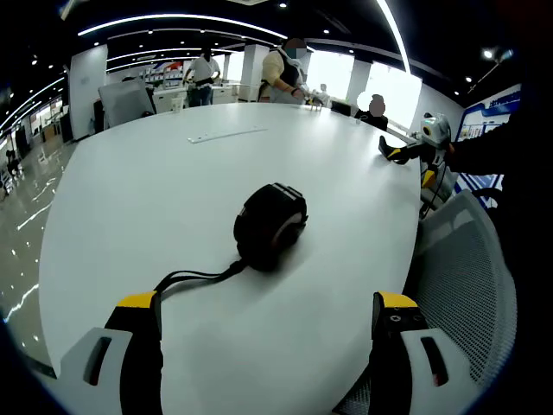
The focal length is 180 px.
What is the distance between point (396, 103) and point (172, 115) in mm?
5313

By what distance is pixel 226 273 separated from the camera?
7.74 inches

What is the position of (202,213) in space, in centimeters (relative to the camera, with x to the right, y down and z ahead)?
(-10.8, 0.5, 27.1)

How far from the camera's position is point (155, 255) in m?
0.20

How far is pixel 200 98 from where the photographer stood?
237.2 cm

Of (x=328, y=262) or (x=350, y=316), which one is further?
(x=328, y=262)

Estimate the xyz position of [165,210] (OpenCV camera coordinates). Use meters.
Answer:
(-0.173, 0.001, 0.261)

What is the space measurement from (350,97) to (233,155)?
5.48 metres

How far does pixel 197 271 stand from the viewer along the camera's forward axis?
19.7 centimetres

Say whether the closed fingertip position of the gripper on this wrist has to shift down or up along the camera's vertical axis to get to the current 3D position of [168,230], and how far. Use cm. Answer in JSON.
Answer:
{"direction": "up", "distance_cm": 2.9}

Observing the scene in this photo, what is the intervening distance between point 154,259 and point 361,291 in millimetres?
274

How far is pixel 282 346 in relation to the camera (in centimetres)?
14.8

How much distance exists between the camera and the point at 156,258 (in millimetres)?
195

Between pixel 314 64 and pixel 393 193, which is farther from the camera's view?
pixel 314 64

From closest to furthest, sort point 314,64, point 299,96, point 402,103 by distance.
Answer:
point 299,96 < point 402,103 < point 314,64

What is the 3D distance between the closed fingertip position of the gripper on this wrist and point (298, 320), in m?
0.09

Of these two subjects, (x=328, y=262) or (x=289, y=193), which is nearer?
(x=289, y=193)

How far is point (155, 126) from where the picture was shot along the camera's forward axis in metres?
0.60

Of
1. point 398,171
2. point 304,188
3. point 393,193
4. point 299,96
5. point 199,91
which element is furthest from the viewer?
point 199,91

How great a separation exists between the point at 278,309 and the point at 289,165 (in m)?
0.34

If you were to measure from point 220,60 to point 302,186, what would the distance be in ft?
23.50

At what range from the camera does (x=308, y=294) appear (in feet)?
0.65

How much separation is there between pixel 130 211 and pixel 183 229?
11.6 centimetres

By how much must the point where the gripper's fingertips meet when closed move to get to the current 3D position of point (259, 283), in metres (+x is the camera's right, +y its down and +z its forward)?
(-0.018, 0.026, 0.084)

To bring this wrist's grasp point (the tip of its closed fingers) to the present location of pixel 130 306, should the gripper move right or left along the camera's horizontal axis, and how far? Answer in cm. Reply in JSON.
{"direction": "left", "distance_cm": 8.4}

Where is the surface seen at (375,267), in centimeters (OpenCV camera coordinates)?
(15.8, 8.8, 23.8)

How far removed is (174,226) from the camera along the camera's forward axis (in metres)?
0.24
